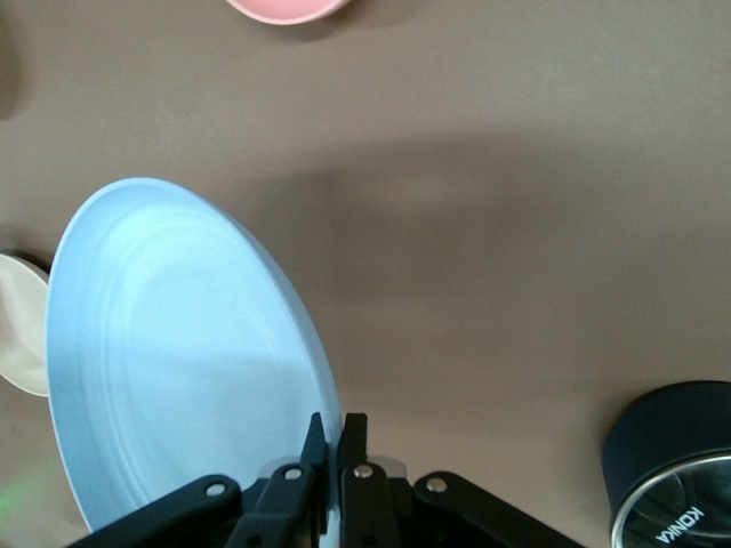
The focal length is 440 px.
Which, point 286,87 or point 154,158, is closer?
point 286,87

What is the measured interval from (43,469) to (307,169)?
67.7cm

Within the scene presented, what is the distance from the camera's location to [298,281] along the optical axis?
0.42 m

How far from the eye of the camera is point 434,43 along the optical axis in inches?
12.71

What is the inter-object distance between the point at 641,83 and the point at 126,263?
327mm

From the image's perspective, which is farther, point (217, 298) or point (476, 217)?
point (476, 217)

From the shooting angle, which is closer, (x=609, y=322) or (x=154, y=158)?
(x=609, y=322)

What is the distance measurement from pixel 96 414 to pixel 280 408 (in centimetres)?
10.8

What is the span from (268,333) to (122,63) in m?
0.39

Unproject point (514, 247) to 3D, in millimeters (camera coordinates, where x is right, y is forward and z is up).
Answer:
(116, 351, 23)

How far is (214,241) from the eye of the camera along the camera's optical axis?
0.531ft

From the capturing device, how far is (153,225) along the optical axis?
17.2 centimetres

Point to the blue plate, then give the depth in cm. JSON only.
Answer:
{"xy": [183, 354], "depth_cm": 18.9}

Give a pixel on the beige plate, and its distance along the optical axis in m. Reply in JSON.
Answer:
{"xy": [22, 327], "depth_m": 0.565}

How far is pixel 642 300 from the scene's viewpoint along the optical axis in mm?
334

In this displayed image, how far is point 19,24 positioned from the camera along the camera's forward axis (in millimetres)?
437

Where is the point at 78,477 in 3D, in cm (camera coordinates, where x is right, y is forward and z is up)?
(-14.0, 21.1, -9.8)

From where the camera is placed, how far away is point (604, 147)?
1.015 ft

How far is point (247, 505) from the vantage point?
0.366 feet
